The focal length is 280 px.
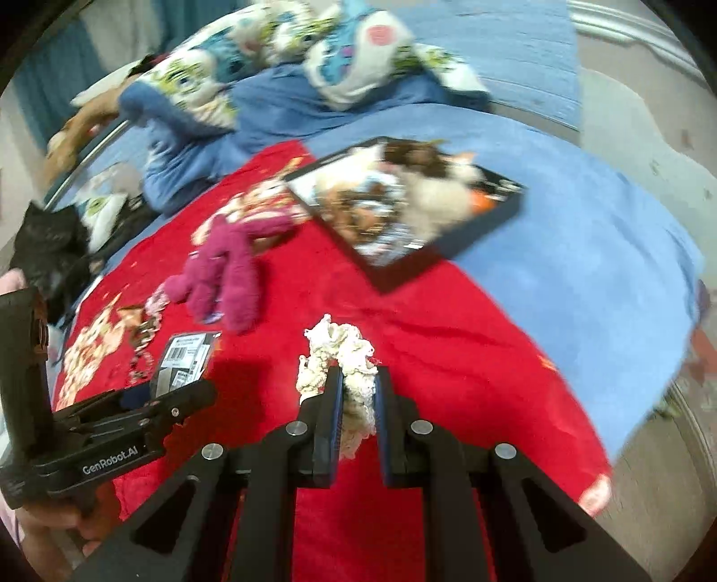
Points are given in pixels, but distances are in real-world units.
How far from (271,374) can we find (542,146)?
0.56 metres

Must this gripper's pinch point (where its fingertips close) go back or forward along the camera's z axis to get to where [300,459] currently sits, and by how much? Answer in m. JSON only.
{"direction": "back", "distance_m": 0.064}

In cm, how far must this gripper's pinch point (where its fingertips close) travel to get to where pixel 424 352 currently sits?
9.4

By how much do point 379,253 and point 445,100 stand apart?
722mm

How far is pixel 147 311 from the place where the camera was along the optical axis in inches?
14.51

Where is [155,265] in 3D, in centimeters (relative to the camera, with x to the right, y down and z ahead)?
(-44.8, -8.5, 49.2)

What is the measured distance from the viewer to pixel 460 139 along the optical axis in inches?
17.07

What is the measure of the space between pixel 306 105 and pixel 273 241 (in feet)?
2.04

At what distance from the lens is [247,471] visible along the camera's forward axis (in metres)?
0.06

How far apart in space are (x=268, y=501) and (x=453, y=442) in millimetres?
49

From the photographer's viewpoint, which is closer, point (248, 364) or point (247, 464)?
point (247, 464)

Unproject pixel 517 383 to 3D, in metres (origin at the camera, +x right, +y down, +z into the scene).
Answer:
(0.116, 0.058, 0.170)

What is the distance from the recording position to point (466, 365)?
192mm

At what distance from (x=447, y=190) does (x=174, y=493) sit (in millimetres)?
268

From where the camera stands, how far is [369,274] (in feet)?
0.81

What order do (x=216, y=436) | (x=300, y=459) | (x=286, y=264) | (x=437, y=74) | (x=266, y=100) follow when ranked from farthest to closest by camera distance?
(x=266, y=100) > (x=437, y=74) > (x=286, y=264) > (x=216, y=436) > (x=300, y=459)

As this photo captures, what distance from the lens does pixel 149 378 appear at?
0.28m

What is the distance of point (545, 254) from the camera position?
9.05 inches

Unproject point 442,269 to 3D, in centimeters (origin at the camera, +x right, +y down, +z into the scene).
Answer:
(7.9, -3.2, 24.8)

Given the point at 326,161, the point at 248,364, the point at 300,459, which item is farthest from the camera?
the point at 326,161

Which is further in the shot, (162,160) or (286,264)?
(162,160)

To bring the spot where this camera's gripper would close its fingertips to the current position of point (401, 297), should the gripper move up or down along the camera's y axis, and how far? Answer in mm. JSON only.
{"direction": "up", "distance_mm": 42}

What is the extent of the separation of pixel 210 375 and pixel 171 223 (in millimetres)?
584

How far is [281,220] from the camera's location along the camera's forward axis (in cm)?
33.0

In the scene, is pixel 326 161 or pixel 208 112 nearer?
pixel 326 161

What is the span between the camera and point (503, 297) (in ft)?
0.72

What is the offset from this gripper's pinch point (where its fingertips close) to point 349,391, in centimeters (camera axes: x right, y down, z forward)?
(-0.4, 0.0, -1.9)
